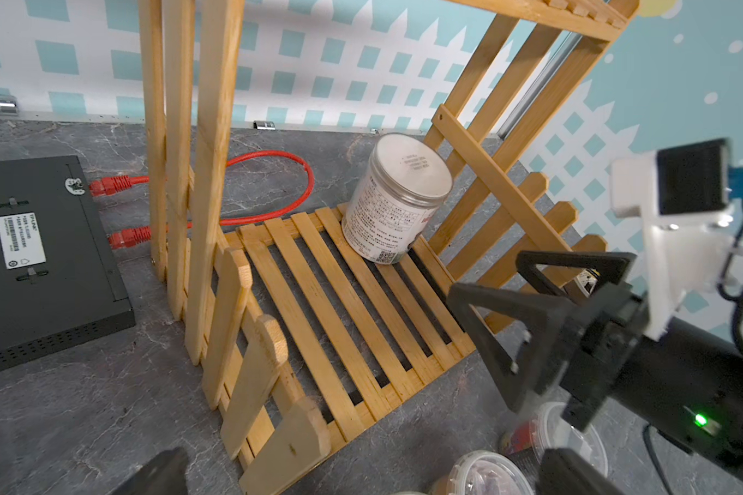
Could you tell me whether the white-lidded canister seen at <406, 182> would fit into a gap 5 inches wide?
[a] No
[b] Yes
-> b
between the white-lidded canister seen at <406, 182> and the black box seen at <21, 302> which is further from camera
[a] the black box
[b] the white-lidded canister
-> b
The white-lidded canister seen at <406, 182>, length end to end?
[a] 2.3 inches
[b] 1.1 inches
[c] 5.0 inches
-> c
